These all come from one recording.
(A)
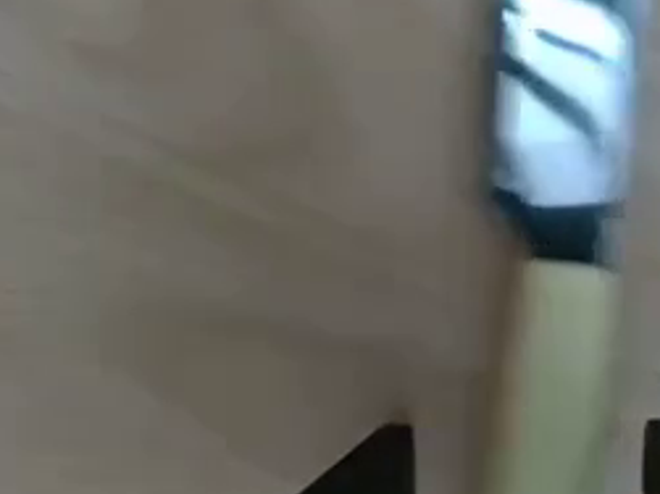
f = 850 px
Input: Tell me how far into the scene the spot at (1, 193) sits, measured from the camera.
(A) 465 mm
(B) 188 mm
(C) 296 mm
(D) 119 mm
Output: D
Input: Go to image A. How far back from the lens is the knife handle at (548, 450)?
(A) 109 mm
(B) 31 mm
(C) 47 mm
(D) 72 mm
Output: A
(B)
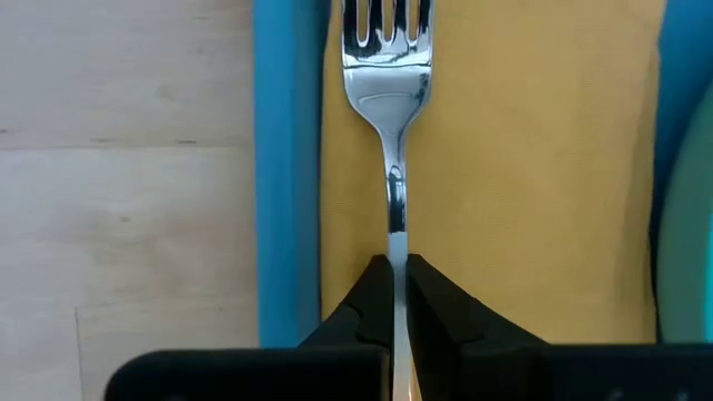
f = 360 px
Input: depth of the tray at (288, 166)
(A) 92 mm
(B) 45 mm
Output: A
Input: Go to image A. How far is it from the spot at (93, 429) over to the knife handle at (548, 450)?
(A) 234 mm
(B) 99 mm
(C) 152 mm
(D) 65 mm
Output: D
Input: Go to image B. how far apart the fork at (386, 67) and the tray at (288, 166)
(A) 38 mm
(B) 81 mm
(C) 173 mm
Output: A
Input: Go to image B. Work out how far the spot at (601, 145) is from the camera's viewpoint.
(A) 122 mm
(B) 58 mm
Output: A
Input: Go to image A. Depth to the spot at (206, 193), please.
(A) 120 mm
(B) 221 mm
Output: A
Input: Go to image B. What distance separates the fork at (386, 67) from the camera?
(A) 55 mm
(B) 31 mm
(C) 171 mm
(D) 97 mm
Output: D
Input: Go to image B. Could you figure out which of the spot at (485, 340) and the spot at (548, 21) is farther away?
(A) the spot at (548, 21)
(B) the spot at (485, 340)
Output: A
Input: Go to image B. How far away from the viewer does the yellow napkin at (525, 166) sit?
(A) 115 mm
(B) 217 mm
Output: A
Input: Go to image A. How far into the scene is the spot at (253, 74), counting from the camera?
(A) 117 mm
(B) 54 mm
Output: A
